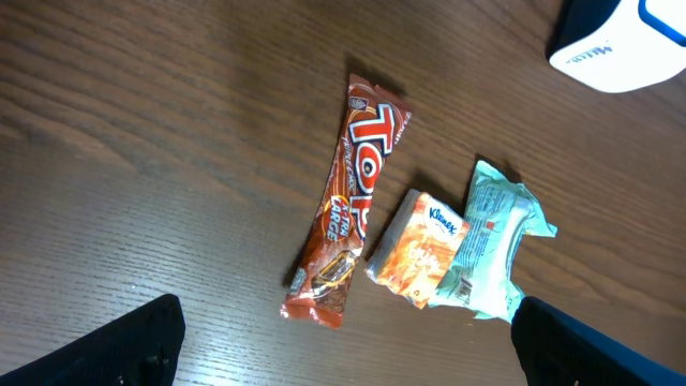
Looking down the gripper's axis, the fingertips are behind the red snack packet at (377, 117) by 15.5 centimetres.
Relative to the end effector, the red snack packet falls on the right.
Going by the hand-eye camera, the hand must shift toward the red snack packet up.
